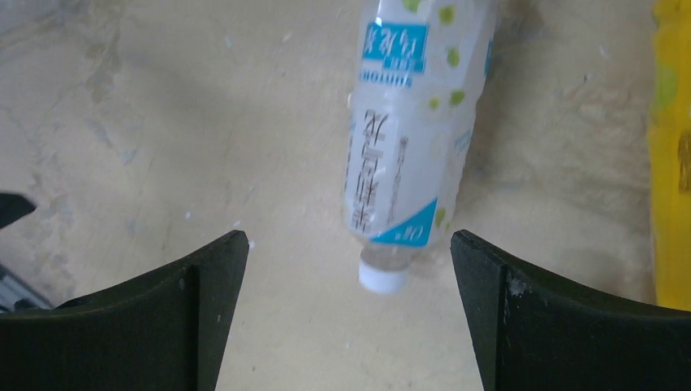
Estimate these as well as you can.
Which is safer from a crop that removes the top part of the photo, the white cap seen at (382, 281) or the yellow bottle seen at (670, 110)?

The white cap.

Right or left: which direction should I push the yellow bottle seen at (670, 110) to widen its gap from the photo's centre line?

Right.

If the robot clears objects from right to left in the image, which does it pick first, the yellow bottle seen at (670, 110) or the white cap seen at (382, 281)?

The yellow bottle.

